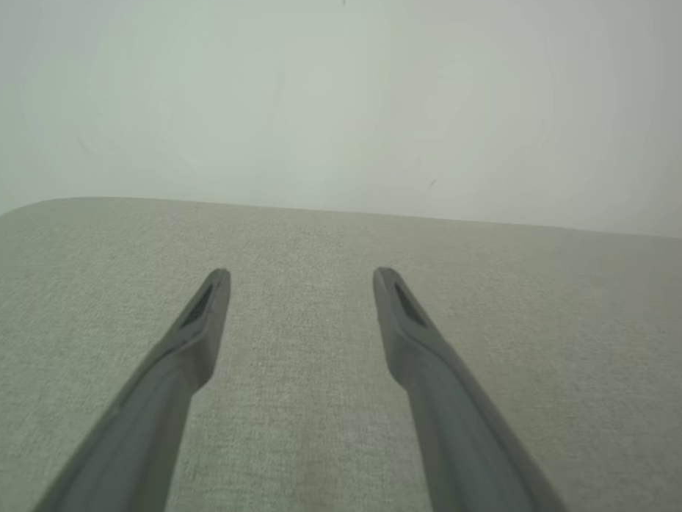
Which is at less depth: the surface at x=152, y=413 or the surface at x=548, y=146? The surface at x=152, y=413
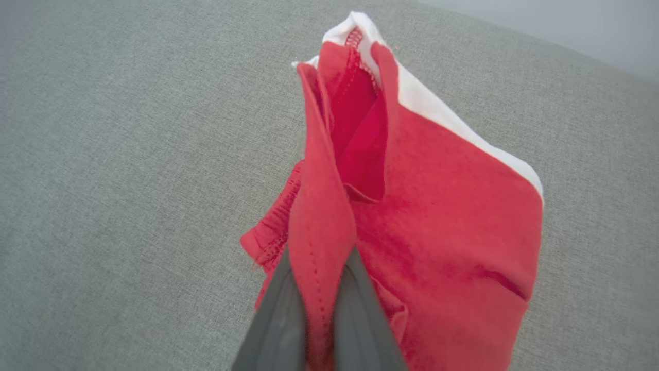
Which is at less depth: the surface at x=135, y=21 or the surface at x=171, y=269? The surface at x=171, y=269
